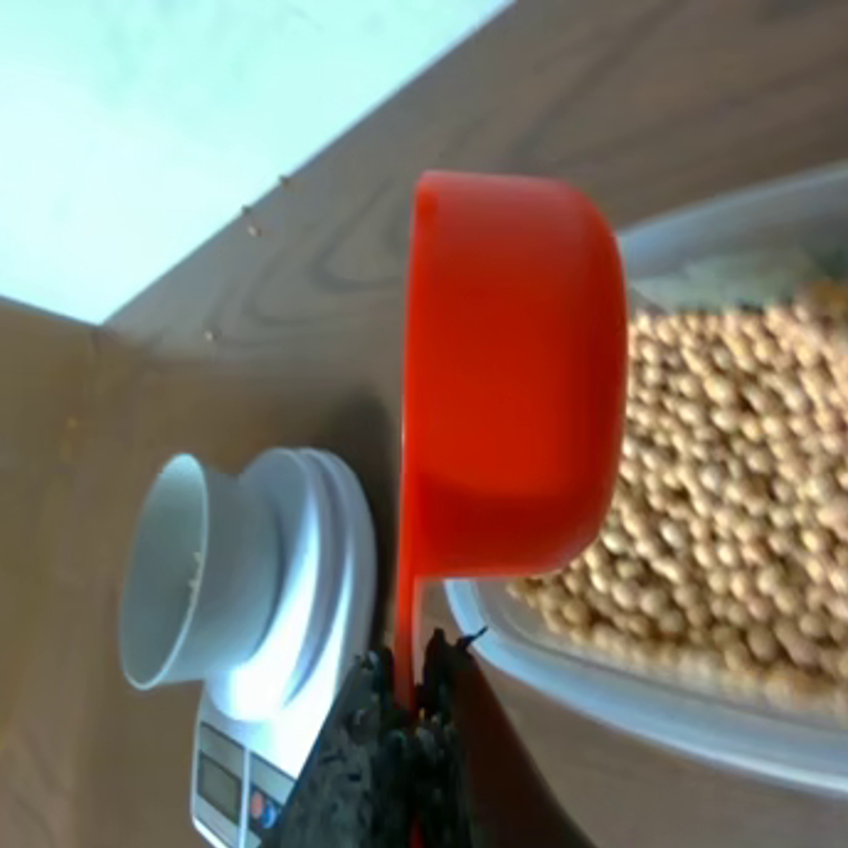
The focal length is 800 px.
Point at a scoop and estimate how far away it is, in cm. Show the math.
Position in the image: (516, 341)
Edges: (401, 438), (618, 447)
Span in the image = sqrt((618 - 401)^2 + (447 - 438)^2) = 217 px
Actual span ≈ 2.7 cm
Depth = focal length * actual span / span in the image = 800 * 2.7 / 217 = 10.0 cm
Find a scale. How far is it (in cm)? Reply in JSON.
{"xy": [269, 698], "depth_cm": 38.9}
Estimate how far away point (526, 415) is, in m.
0.094
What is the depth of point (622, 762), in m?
0.253
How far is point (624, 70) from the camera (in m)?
0.330
